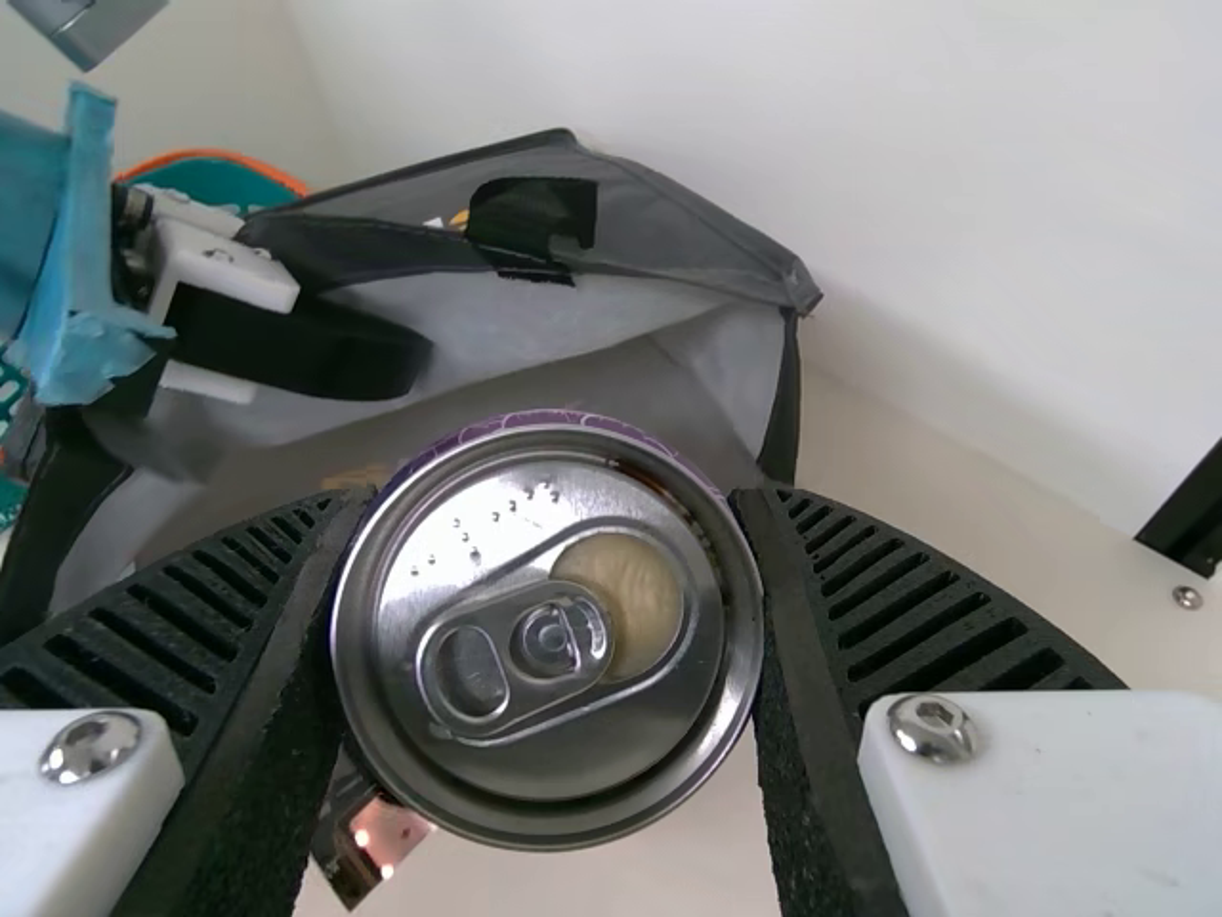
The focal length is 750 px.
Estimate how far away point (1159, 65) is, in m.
0.29
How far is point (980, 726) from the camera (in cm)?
6.4
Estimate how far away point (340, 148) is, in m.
0.84
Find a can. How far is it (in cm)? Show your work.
Location: (537, 707)
Edge pixels: (547, 411), (547, 849)
Size in the image = 849 - 411 = 438 px
True size ≈ 5.6 cm
Depth = focal length × true size / size in the image = 750 × 5.6 / 438 = 9.6 cm
